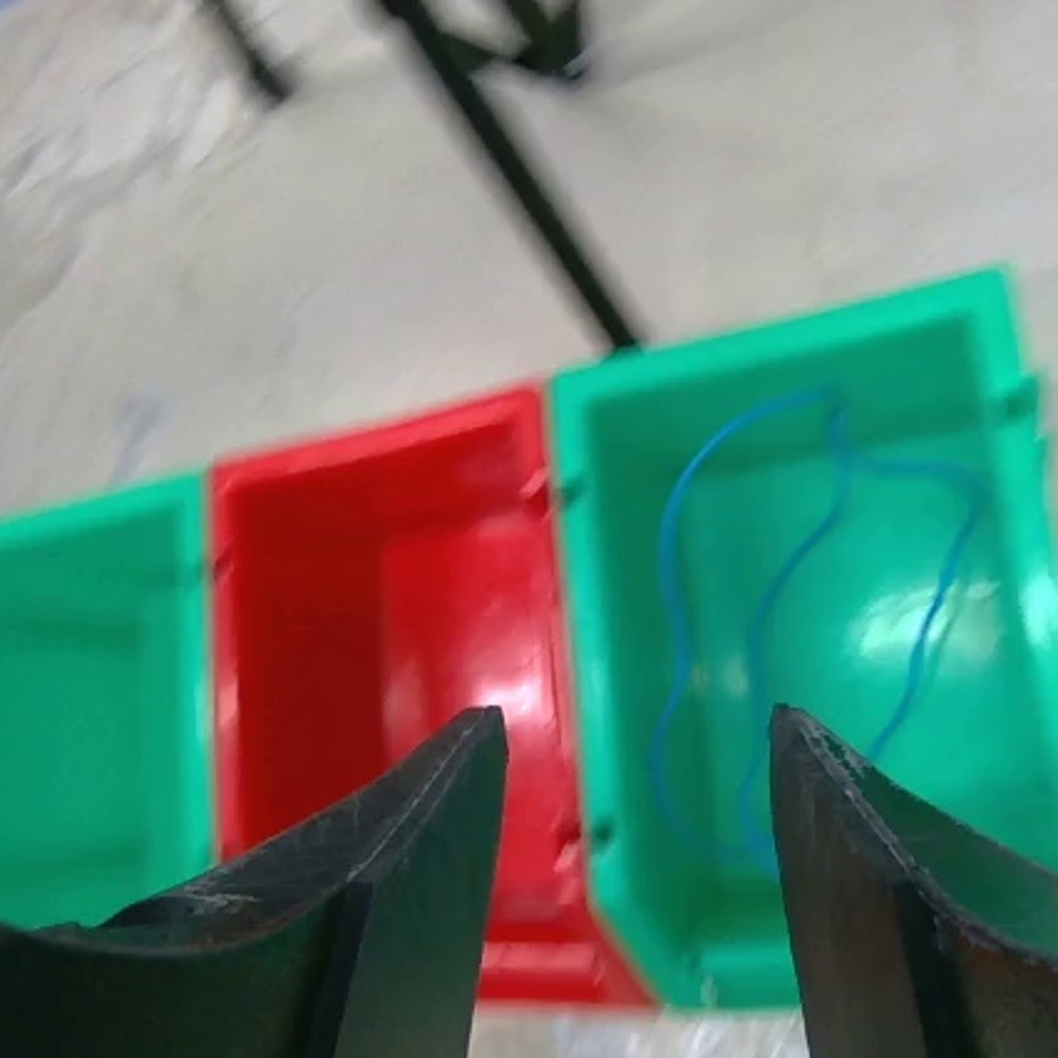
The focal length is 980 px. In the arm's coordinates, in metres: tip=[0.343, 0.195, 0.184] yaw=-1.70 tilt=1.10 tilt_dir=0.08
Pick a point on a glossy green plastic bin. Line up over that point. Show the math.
Glossy green plastic bin: pixel (932, 378)
Going straight down, the gripper lands at: (839, 758)
Error right in the image ≈ 0.038 m
Error up in the image ≈ 0.098 m
Image right, in the arm's axes = (cos(yaw), sin(yaw)) = (cos(-1.70), sin(-1.70)) = (-0.129, -0.992)
Image up, in the arm's axes = (-sin(yaw), cos(yaw)) = (0.992, -0.129)
Move = error right * image right + error up * image up = 0.038 * (-0.129, -0.992) + 0.098 * (0.992, -0.129) = (0.092, -0.050) m
Target = tip + move = (0.343, 0.195) + (0.092, -0.050) = (0.435, 0.145) m
Distance to move = sqrt(0.092^2 + (-0.050)^2) = 0.105 m
Lined up before moving (within 0.02 m)? 0.105 >= 0.02, so no
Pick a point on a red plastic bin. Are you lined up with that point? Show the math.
Red plastic bin: pixel (386, 602)
Going straight down, the gripper lands at: (839, 758)
Error right in the image ≈ -0.166 m
Error up in the image ≈ 0.059 m
Image right, in the arm's axes = (cos(yaw), sin(yaw)) = (cos(-1.70), sin(-1.70)) = (-0.129, -0.992)
Image up, in the arm's axes = (-sin(yaw), cos(yaw)) = (0.992, -0.129)
Move = error right * image right + error up * image up = -0.166 * (-0.129, -0.992) + 0.059 * (0.992, -0.129) = (0.080, 0.157) m
Target = tip + move = (0.343, 0.195) + (0.080, 0.157) = (0.423, 0.352) m
Distance to move = sqrt(0.080^2 + 0.157^2) = 0.176 m
Lined up (within 0.02 m)? 0.176 >= 0.02, so no
